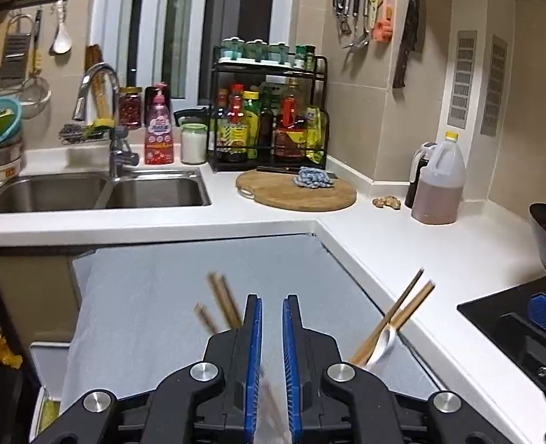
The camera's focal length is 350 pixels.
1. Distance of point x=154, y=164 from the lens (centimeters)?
Approximately 114.8 cm
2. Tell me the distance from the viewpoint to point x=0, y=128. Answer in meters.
Approximately 0.794 m
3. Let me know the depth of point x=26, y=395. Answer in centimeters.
Approximately 65.9 cm
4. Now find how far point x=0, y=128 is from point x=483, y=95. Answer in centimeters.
Approximately 144.1 cm
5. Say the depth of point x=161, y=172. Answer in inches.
Approximately 43.5 in
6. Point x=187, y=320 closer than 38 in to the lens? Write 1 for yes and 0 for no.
1
